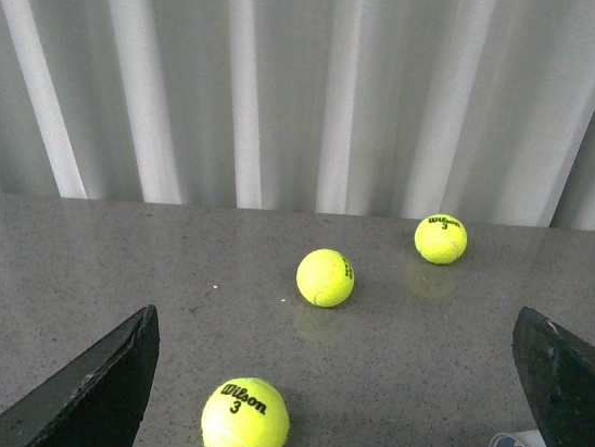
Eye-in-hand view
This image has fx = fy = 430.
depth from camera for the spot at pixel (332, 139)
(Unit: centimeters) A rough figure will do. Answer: Roughly 65 cm from the viewpoint.
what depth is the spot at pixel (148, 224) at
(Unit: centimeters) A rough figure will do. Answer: The depth is 65 cm.
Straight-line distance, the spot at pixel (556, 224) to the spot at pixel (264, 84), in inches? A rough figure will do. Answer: approx 21 in
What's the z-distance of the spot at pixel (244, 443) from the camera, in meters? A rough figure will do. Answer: The spot at pixel (244, 443) sits about 0.31 m away.
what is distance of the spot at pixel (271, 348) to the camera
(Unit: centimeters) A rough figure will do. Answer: It's 45 cm away.
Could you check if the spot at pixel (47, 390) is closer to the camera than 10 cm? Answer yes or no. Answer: Yes
